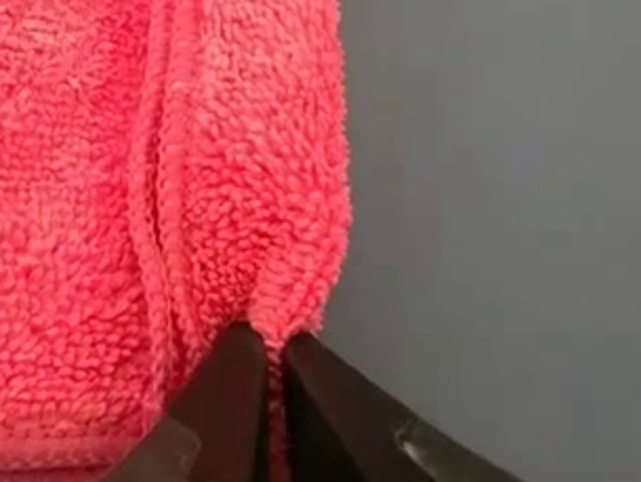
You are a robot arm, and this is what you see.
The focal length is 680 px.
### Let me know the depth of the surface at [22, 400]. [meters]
Depth: 0.101 m.

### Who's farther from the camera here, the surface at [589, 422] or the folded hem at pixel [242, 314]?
The surface at [589, 422] is the farther one.

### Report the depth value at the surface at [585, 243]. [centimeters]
The camera is 18.7 cm from the surface at [585, 243].

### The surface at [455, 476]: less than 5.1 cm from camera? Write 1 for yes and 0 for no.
0

